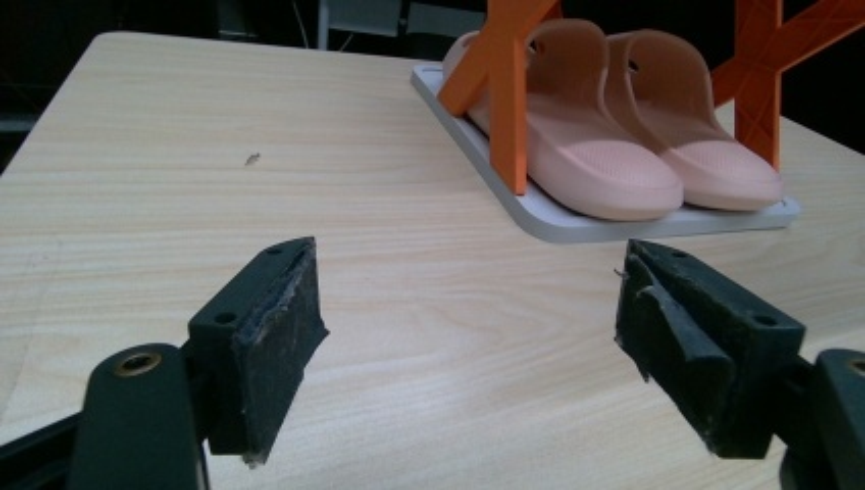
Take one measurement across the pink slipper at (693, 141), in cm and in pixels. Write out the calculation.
Real span ≈ 15.1 cm
Opposite edges: (624, 35), (737, 209)
Apparent span = √((737 - 624)² + (209 - 35)²) = 207 px
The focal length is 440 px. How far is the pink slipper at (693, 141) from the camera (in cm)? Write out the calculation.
Depth = focal length × real span / apparent span = 440 × 15.1 / 207 = 32.1 cm
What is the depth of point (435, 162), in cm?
30.3
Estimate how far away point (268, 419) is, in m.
0.076
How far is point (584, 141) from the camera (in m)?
0.270
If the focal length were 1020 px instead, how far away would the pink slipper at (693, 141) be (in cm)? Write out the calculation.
Depth = focal length × real span / apparent span = 1020 × 15.1 / 207 = 74.4 cm
